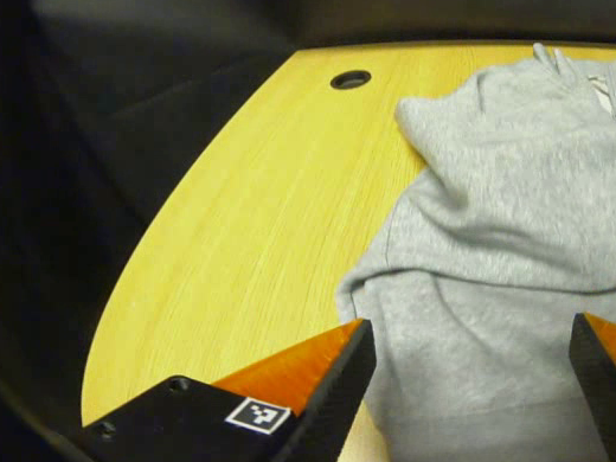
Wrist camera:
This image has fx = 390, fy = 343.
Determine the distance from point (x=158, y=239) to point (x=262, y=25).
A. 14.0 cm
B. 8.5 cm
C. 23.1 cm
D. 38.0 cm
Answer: D. 38.0 cm
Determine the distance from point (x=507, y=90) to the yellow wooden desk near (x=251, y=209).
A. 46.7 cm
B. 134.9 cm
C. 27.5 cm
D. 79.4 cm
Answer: C. 27.5 cm
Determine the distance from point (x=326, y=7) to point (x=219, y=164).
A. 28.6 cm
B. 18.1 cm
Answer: A. 28.6 cm
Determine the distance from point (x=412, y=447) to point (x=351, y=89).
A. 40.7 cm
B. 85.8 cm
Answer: A. 40.7 cm
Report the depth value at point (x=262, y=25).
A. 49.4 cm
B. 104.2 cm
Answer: A. 49.4 cm
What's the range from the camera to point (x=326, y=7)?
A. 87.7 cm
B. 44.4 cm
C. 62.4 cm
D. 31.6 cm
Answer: B. 44.4 cm
